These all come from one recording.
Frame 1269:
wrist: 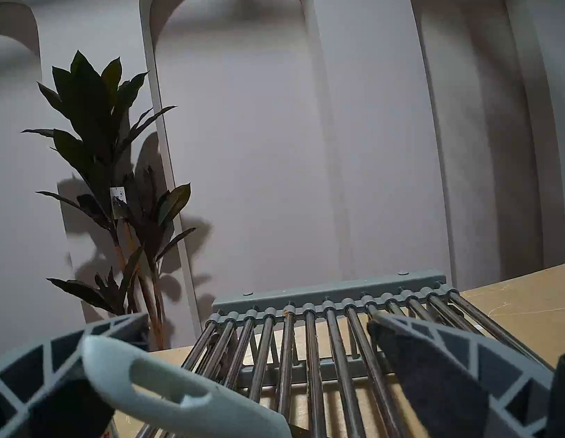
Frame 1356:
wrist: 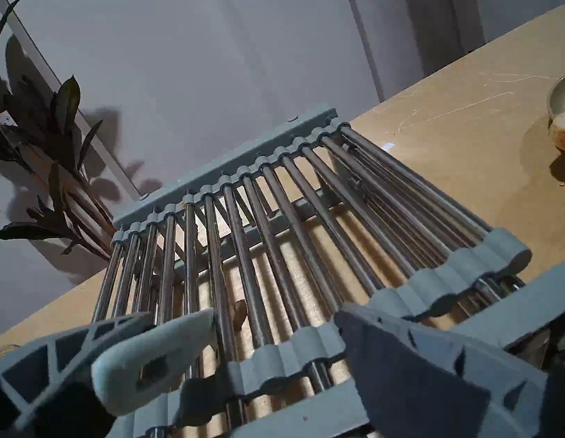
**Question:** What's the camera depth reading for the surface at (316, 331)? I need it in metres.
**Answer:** Approx. 0.13 m.

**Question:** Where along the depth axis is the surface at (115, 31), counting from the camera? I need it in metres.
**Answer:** Approx. 1.33 m.

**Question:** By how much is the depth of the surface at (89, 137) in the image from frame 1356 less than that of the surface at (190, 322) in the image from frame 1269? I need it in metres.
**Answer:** 0.29 m.

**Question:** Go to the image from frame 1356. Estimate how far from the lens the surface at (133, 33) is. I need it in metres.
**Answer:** Approx. 1.36 m.

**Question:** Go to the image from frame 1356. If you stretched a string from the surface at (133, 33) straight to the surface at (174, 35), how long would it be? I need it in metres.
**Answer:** Approx. 0.18 m.

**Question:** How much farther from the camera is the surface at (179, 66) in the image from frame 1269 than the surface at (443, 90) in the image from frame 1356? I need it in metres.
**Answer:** 1.21 m.

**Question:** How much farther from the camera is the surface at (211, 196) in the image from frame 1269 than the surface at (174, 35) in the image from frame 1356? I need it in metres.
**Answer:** 0.27 m.

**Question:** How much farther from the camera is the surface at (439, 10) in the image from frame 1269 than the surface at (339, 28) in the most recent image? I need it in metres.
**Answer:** 0.30 m.

